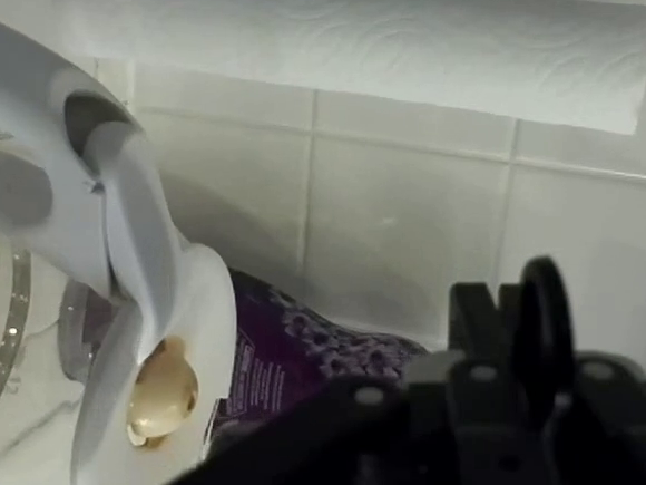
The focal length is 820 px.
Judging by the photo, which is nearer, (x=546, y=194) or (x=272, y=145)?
(x=546, y=194)

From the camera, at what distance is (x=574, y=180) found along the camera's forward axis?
41.4 centimetres

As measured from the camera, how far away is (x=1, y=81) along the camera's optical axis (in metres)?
0.20

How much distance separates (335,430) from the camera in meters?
0.11

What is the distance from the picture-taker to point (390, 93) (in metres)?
0.37

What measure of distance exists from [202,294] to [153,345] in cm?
3.6

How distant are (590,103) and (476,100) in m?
0.05

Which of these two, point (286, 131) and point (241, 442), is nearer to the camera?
point (241, 442)

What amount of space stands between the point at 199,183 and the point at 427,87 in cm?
17.6

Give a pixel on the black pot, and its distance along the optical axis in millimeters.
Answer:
(548, 303), 145 millimeters

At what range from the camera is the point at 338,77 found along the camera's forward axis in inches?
14.59

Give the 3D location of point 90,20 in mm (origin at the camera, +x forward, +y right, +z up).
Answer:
(400, -112, 108)

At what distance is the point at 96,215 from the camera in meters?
0.22

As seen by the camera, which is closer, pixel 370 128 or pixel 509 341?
pixel 509 341

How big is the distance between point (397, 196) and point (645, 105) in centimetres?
13.5

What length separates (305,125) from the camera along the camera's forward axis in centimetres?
45.2

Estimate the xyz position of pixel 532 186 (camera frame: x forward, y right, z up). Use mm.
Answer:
(422, 110, 29)

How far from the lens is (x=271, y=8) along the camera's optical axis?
36.9 cm
